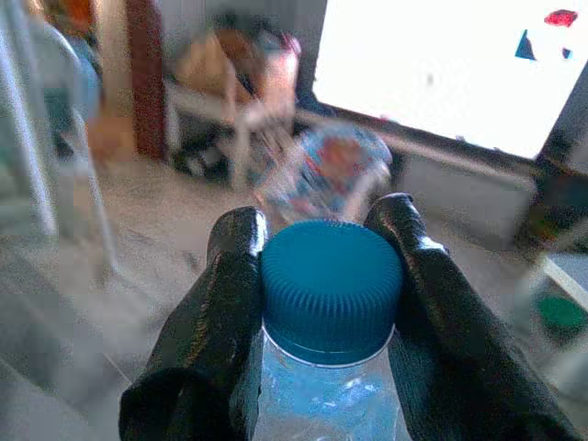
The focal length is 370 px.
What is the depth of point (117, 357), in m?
0.913
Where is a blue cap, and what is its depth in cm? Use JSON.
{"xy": [332, 275], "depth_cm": 7.3}
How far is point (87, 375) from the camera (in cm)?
87.3
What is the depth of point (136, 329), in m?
0.984
